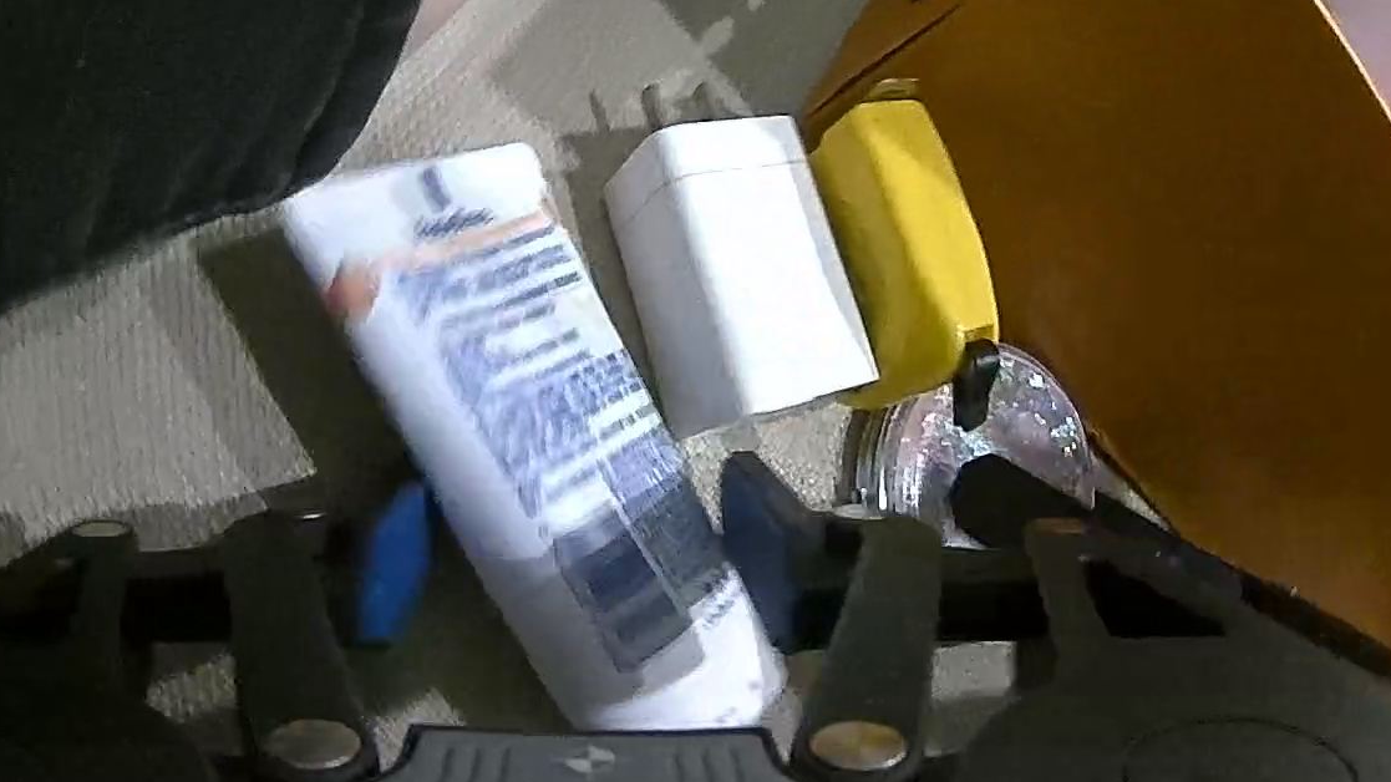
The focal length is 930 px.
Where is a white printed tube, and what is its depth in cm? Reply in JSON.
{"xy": [543, 417], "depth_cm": 13.7}
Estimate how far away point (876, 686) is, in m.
0.068
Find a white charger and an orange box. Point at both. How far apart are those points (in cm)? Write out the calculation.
White charger: pixel (740, 265), depth ≈ 15.7 cm
Orange box: pixel (1207, 193), depth ≈ 14.2 cm
Gap across the image ≈ 8.8 cm
Depth gap = 15.7 − 14.2 = 1.5 cm
Total distance = √(gap across the image² + depth gap²) = √(8.8² + 1.5²) = 8.9 cm
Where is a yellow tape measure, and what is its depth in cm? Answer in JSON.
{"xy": [912, 253], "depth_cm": 15.3}
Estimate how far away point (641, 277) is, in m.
0.167
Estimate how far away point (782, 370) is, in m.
0.153
